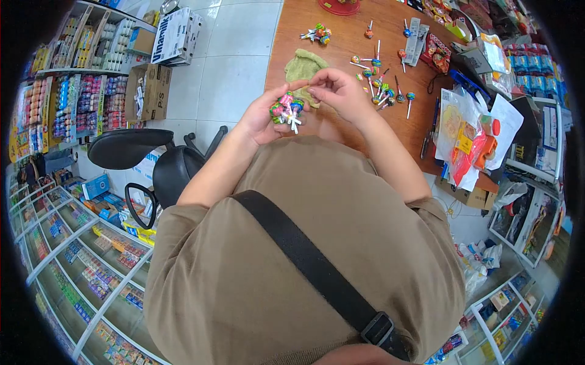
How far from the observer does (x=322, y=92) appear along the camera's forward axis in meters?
0.269

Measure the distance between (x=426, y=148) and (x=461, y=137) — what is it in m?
0.141

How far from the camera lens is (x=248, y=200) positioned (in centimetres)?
18.9

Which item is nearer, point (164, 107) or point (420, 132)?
point (420, 132)

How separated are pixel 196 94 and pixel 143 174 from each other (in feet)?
2.764

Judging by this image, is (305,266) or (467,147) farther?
(467,147)

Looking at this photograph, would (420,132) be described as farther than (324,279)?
Yes

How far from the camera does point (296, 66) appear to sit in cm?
44.3

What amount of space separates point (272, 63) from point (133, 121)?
1.374 meters

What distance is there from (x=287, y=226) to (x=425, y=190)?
295 mm

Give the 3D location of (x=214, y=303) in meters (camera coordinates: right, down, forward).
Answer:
(-0.065, 0.106, 0.116)

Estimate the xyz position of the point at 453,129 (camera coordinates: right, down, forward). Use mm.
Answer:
(467, -130, 387)

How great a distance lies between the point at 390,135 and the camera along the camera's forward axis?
0.280 m

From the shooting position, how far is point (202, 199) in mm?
292

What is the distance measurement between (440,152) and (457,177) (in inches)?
4.11

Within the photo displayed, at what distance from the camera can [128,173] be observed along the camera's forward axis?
1296 mm

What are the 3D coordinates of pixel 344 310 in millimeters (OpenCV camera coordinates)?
(39, 106, 112)

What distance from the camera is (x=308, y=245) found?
152 mm

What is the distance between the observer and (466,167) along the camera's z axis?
0.405 m

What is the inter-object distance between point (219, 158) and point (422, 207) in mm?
356

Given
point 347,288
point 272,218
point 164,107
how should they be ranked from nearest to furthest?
1. point 347,288
2. point 272,218
3. point 164,107

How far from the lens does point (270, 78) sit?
465 mm

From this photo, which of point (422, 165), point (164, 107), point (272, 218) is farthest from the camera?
point (164, 107)
